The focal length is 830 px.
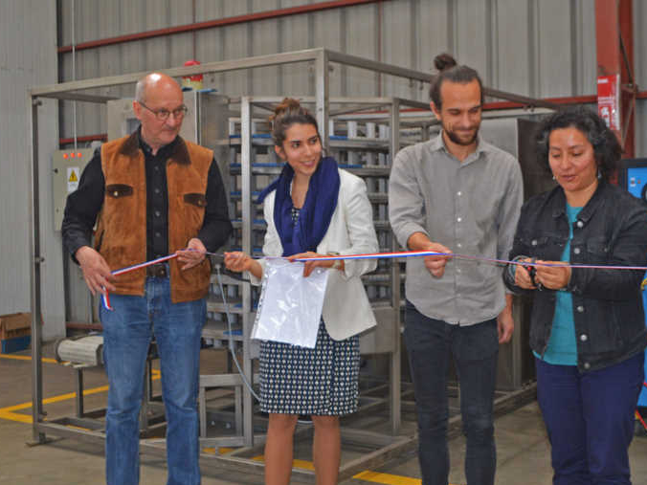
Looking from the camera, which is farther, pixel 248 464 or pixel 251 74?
pixel 251 74

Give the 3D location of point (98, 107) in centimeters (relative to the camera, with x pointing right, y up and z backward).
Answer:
(-282, 170, -1086)

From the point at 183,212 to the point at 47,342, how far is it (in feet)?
23.7

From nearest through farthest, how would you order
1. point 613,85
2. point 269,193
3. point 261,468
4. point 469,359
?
point 469,359 → point 269,193 → point 261,468 → point 613,85

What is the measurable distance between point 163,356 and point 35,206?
2.01 meters

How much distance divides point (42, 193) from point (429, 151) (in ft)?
25.6

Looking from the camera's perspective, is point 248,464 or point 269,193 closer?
point 269,193

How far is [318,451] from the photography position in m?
3.23

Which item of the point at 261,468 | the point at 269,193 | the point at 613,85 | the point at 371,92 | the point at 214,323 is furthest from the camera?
the point at 371,92

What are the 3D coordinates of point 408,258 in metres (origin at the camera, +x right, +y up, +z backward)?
(0.31, -0.06, -3.00)

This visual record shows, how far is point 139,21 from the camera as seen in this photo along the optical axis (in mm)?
10402

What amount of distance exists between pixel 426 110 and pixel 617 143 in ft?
9.36

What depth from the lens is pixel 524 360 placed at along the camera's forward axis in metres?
6.07

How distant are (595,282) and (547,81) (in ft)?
18.3

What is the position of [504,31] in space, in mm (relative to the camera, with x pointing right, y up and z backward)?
(1731, 2021, -7812)

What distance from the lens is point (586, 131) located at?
8.24ft

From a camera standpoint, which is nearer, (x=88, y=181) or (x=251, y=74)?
(x=88, y=181)

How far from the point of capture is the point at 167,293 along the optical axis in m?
3.43

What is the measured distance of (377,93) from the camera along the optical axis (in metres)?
8.75

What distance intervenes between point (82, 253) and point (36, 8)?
802 cm

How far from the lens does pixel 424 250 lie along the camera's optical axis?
283 cm

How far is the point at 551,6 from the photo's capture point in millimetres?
7511

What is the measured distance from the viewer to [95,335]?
535 centimetres
